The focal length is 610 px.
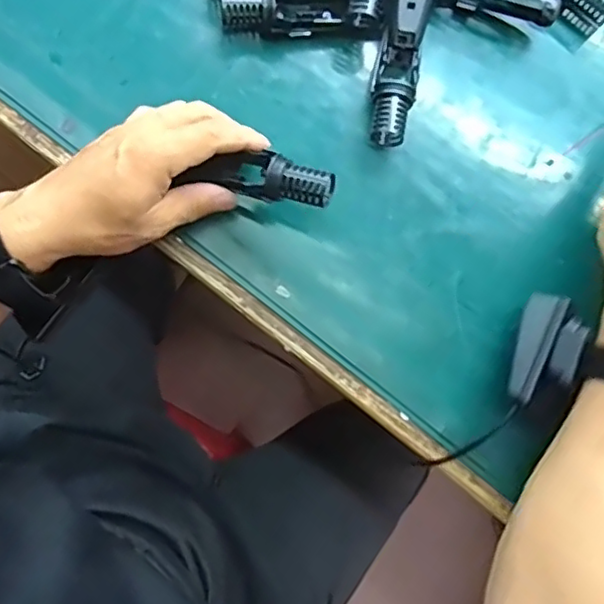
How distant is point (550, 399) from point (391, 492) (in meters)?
0.304

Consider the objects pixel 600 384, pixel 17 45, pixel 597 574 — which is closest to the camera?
pixel 597 574

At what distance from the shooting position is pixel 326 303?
0.417 meters

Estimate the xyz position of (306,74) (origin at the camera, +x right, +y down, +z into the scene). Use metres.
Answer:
(0.003, -0.171, 0.440)

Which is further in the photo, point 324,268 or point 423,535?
point 423,535

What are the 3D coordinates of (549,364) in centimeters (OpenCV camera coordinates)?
(14.4, 3.4, 37.8)

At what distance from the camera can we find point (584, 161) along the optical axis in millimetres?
451

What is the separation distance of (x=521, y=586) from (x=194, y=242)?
272mm

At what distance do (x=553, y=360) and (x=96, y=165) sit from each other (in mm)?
293

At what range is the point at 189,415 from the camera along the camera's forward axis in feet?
3.738

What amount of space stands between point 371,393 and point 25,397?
1.109 ft

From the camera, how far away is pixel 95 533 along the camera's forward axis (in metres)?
0.392

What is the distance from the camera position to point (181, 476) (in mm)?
560

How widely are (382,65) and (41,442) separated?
416 millimetres

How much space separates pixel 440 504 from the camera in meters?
0.744

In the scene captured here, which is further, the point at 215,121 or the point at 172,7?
the point at 172,7

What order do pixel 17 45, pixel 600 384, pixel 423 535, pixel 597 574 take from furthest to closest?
1. pixel 423 535
2. pixel 17 45
3. pixel 600 384
4. pixel 597 574

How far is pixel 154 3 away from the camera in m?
0.432

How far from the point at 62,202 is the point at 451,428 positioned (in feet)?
0.917

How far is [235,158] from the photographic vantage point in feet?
1.273

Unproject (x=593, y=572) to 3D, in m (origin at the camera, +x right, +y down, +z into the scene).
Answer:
(0.138, 0.126, 0.325)

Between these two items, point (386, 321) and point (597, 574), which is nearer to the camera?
point (597, 574)

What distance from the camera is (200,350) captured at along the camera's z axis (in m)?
1.135
